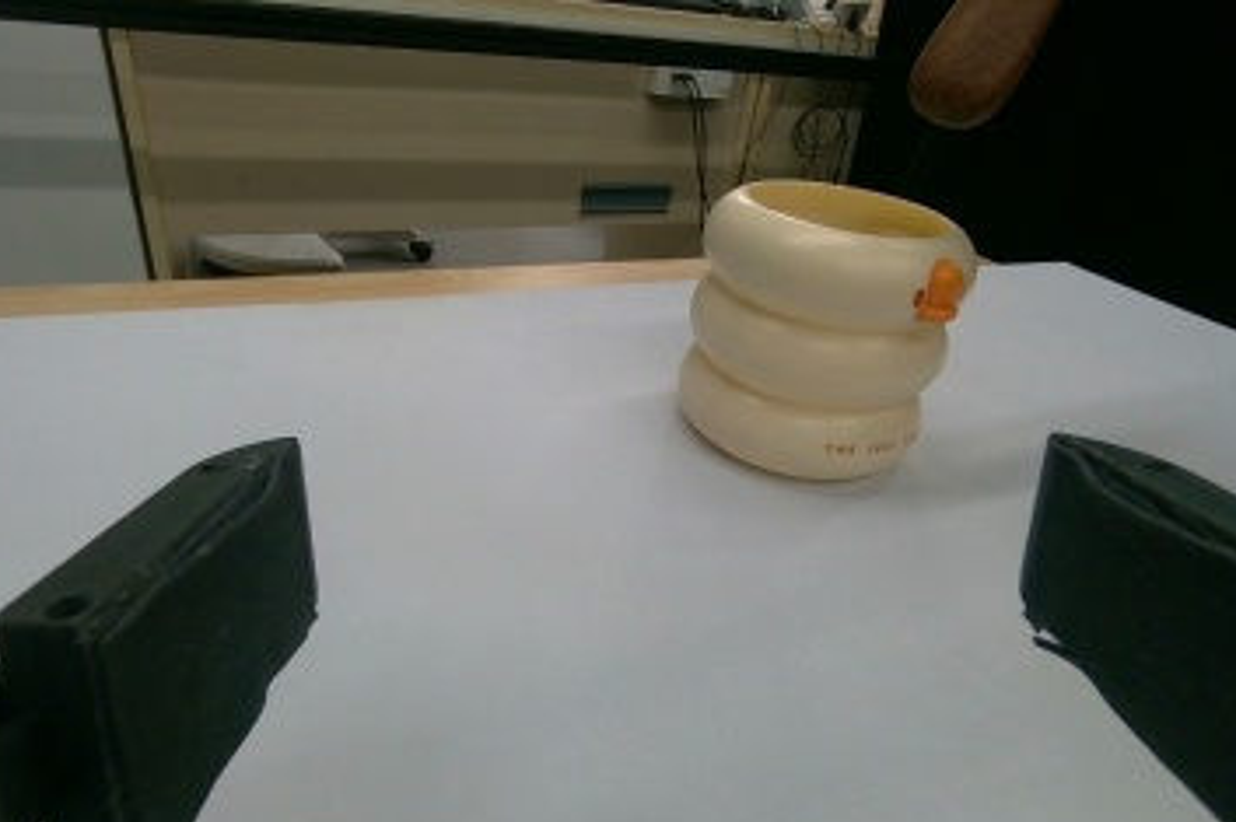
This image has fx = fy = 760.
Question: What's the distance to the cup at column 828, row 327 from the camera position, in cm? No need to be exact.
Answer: About 27 centimeters

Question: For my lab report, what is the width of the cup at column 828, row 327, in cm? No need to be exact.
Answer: About 10 centimeters

